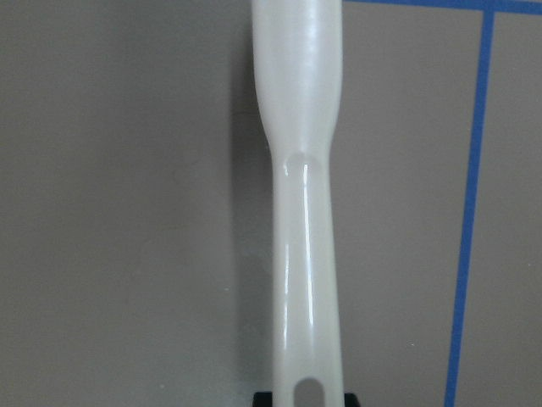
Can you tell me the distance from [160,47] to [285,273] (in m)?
0.220

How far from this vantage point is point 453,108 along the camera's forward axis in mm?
325

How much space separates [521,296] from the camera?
0.355 metres

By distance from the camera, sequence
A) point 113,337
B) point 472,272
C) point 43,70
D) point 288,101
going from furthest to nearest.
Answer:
1. point 472,272
2. point 113,337
3. point 43,70
4. point 288,101

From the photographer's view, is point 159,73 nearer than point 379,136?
Yes

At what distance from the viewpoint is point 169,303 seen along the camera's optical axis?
12.68 inches

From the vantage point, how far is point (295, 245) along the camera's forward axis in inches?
6.15

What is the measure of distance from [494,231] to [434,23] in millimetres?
184

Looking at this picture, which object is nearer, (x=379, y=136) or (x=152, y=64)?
(x=152, y=64)

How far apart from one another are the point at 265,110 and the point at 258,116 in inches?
5.57

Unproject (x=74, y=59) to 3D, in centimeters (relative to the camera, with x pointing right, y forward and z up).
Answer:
(-14.7, 29.0, 10.5)

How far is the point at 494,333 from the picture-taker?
1.170ft

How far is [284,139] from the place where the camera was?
0.542 feet

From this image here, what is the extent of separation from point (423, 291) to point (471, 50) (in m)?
0.206

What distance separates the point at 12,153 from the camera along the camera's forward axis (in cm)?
29.3

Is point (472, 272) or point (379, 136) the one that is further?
point (472, 272)

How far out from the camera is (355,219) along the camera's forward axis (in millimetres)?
329

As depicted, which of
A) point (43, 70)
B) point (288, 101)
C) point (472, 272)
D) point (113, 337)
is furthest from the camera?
point (472, 272)

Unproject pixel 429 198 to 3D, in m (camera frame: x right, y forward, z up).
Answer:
(0.134, 0.333, 0.003)

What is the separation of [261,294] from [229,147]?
12.5 centimetres

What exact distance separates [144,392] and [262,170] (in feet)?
0.691

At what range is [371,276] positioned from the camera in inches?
13.26

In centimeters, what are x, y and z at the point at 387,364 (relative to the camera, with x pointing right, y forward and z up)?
(10.3, 34.9, -14.4)
